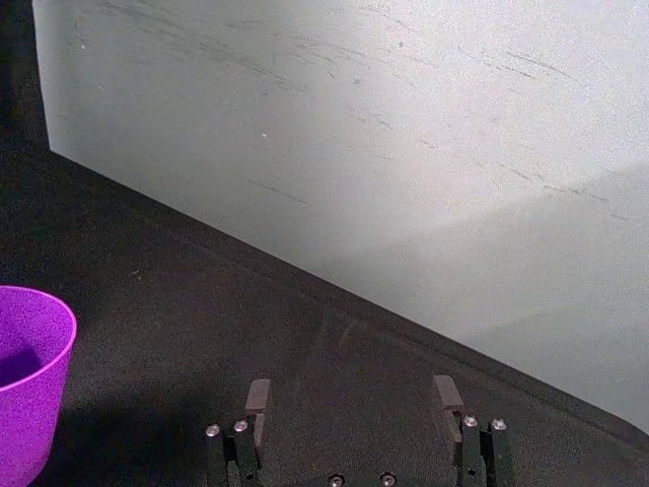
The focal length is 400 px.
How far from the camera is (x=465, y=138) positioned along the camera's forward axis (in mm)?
618

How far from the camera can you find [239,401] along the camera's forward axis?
27.6 cm

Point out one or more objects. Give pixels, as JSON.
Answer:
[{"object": "cup", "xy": [29, 376]}]

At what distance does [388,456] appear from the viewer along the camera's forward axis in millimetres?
276

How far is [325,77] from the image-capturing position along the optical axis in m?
0.65

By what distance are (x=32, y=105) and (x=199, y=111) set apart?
1.028 ft

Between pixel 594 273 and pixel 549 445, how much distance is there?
0.41m

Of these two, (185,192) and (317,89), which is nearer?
(317,89)

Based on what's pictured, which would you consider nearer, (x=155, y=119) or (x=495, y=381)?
(x=495, y=381)

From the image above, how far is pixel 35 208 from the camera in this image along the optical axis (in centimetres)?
38.7

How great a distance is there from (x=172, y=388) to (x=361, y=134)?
20.23 inches

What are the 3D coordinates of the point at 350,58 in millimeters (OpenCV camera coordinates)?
(42, -294, 629)

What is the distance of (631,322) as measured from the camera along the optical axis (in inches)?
25.19

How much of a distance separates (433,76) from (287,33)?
24.5cm

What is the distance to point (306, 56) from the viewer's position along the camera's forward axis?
64.8 centimetres

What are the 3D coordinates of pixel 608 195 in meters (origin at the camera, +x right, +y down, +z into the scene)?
(0.421, -0.072, 0.584)

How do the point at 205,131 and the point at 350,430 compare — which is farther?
the point at 205,131

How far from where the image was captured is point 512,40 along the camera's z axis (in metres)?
0.55
